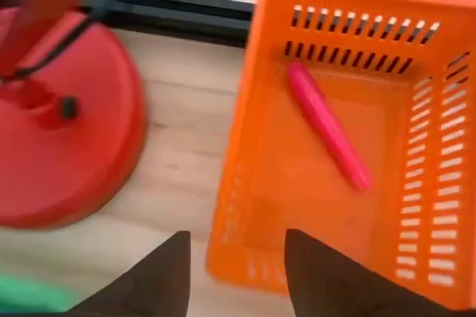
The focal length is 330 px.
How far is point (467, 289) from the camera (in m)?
0.136
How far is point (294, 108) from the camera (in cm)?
21.3
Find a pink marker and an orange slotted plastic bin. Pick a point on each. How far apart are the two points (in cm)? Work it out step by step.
Pink marker: pixel (308, 93), depth: about 20.5 cm
Orange slotted plastic bin: pixel (399, 56), depth: about 19.3 cm
Gap across the image: about 5.4 cm
Depth gap = 20.5 - 19.3 = 1.2 cm
Straight-line distance = sqrt(gap across the image^2 + depth gap^2) = sqrt(5.4^2 + 1.2^2) = 5.5 cm
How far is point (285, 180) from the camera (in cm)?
20.6
